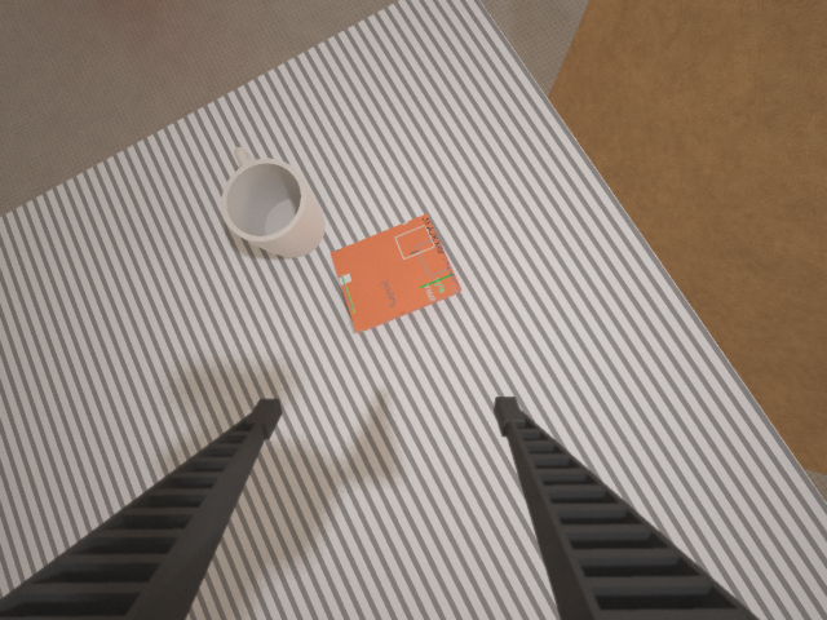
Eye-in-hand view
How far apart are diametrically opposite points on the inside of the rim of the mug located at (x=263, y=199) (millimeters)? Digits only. 69
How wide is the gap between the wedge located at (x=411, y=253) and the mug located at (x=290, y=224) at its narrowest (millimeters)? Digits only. 15
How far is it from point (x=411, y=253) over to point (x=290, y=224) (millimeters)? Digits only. 121
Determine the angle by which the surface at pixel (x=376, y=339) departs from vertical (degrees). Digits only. 90
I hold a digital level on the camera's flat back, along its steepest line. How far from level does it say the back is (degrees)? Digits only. 9
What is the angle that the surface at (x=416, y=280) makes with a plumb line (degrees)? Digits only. 80
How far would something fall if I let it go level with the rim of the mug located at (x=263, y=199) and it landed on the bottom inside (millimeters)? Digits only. 62
